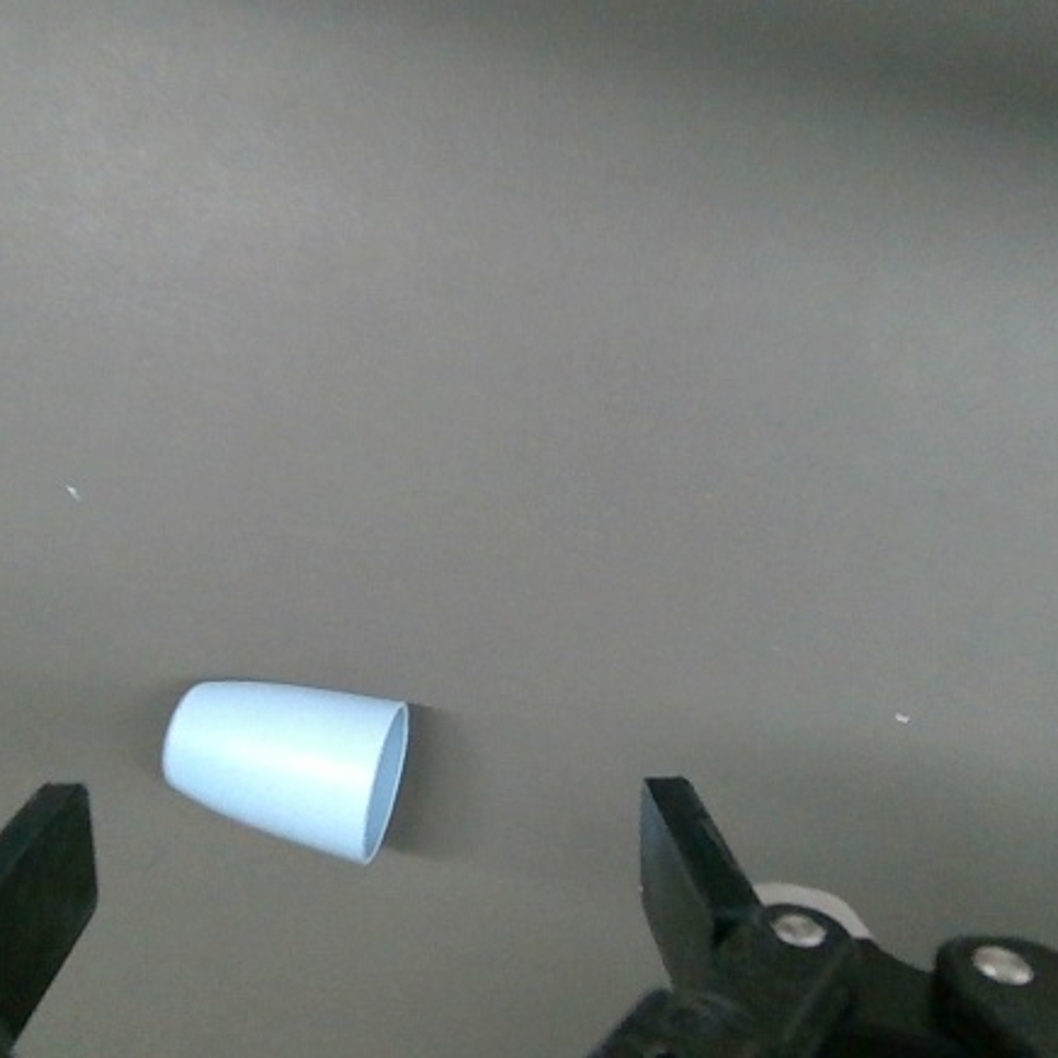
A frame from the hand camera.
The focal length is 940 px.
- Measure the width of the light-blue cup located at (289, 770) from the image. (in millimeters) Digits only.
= 68
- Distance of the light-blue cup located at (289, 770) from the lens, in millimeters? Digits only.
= 436
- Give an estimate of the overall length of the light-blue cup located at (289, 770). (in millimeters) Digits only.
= 120
